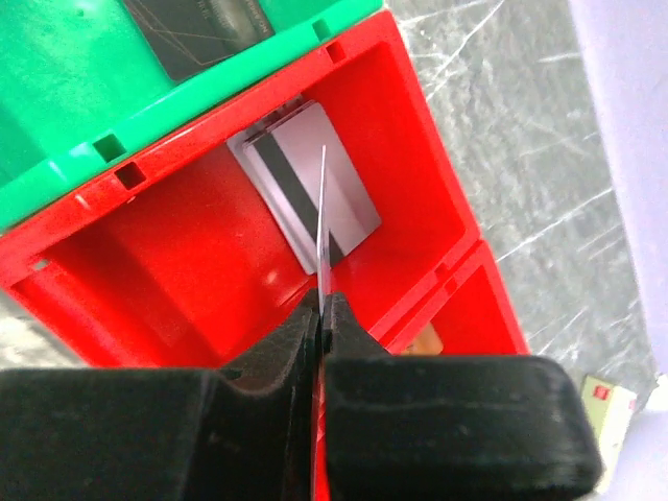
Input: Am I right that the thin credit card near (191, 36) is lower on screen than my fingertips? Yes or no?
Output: No
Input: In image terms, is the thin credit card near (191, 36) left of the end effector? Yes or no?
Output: Yes
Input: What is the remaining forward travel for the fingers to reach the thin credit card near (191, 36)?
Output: Roughly 12.4 cm
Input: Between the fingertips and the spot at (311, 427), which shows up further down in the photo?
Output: The spot at (311, 427)
